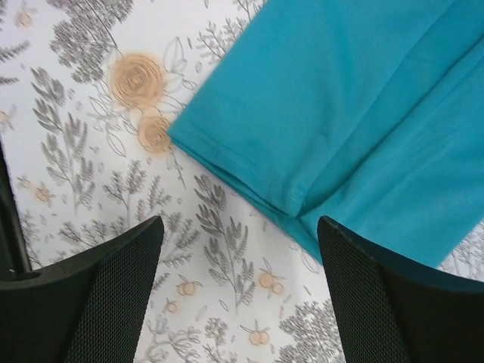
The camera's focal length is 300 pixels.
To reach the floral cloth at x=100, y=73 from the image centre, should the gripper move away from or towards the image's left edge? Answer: towards
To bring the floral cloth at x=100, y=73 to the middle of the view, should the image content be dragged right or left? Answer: right
